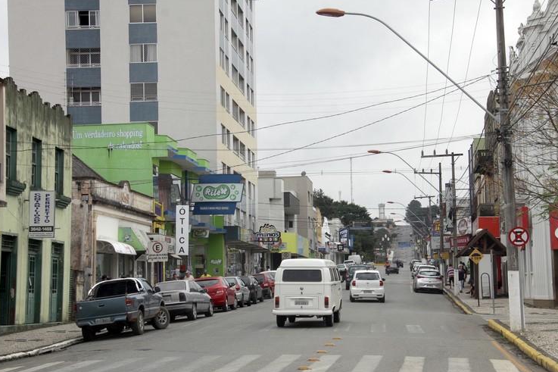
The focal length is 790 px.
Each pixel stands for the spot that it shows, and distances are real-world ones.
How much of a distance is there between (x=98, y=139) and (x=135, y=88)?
1497 cm

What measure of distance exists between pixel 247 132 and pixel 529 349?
56.6m

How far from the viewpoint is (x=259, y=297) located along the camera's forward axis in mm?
43925

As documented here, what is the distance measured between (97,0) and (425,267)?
3136 cm

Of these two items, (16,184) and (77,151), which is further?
(77,151)

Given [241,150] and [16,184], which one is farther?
[241,150]

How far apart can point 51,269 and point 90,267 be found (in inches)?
133

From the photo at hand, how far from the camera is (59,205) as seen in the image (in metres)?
29.7

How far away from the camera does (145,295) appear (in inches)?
967

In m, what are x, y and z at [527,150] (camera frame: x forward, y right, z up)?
(31.06, 9.76, 1.40)

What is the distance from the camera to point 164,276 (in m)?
43.9

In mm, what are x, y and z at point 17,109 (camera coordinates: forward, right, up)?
(26295, -8694, 2538)

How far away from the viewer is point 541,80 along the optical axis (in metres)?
23.0

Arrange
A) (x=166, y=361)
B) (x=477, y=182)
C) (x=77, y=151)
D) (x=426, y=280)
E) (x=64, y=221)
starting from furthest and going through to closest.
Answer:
(x=477, y=182), (x=426, y=280), (x=77, y=151), (x=64, y=221), (x=166, y=361)

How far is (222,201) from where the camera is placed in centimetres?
4926

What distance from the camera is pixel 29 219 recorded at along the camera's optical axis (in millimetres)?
26627

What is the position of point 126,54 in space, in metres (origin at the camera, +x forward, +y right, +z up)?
(58.70, -11.28, 9.76)

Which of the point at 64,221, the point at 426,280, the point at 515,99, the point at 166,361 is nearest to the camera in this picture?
the point at 166,361

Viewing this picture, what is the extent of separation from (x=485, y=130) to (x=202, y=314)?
28.1 metres

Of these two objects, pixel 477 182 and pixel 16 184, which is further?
pixel 477 182

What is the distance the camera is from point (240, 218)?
219 feet

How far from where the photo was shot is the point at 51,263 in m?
29.2

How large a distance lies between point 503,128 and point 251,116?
178 ft
